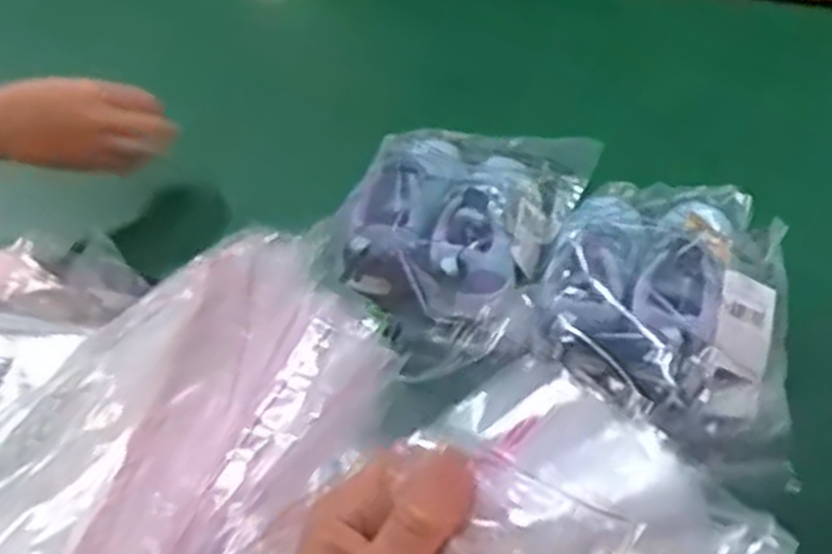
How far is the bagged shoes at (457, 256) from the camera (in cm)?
81.6
